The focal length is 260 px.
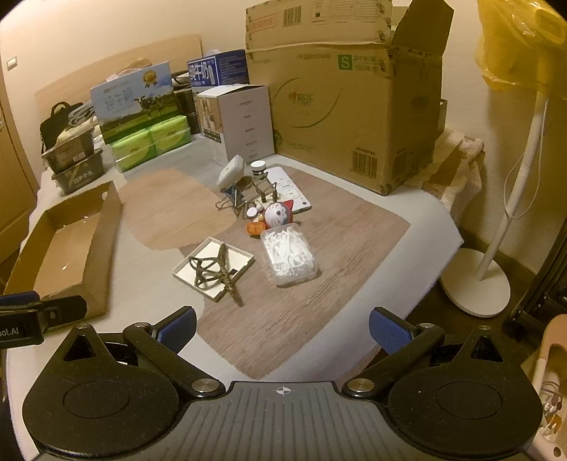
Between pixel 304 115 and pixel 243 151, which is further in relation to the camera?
pixel 243 151

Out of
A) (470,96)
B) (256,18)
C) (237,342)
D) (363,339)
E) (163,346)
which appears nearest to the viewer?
(163,346)

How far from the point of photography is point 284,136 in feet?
1.945

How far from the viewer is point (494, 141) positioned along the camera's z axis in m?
0.660

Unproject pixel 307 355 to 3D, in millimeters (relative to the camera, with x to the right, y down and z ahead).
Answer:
(26, 118, 268)

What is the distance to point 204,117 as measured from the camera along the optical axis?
57.0 cm

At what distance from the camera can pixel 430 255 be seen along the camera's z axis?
1.271ft

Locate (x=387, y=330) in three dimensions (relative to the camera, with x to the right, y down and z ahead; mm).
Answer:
(46, 38, 107)

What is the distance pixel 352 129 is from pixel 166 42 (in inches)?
73.94

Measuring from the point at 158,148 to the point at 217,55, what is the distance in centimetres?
35.2

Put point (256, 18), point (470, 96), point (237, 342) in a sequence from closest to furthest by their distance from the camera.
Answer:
point (237, 342)
point (256, 18)
point (470, 96)

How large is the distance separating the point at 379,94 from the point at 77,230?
673mm

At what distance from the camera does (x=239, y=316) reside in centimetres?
30.1

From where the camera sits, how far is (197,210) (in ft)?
1.574

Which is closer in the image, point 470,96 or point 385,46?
point 385,46

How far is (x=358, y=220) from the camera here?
41.5cm

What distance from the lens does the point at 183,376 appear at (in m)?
0.060

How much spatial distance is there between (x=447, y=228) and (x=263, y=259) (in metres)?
0.341

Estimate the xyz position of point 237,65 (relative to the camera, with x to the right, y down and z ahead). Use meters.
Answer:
(-0.119, -0.477, 0.578)

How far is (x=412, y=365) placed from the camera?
2.54 inches

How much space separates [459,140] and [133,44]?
205.0 centimetres

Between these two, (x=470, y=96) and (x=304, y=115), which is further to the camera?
(x=470, y=96)

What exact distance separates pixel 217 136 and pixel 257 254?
1.103 feet
